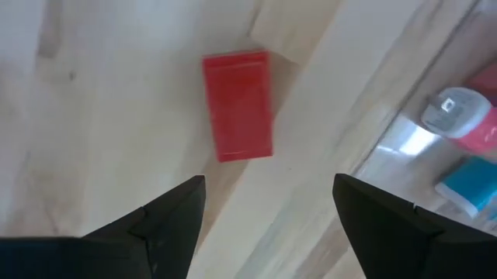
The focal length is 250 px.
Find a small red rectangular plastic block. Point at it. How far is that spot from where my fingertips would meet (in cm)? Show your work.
Where the fingertips would meet: at (273, 186), depth ≈ 11.0 cm
Small red rectangular plastic block: at (238, 105), depth ≈ 14.6 cm
Forward = object depth − fingertip depth = 14.6 − 11.0 = 3.6 cm
Right of the fingertips ≈ -1.7 cm
Down from the fingertips ≈ -4.0 cm
Straight-line distance = √(forward² + right² + down²) = √(3.6² + (-1.7)² + (-4.0)²) = 5.6 cm
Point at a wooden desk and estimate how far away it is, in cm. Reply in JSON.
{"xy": [116, 116], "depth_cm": 15.3}
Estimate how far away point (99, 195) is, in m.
0.177
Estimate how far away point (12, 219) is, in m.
0.174
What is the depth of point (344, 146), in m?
0.189
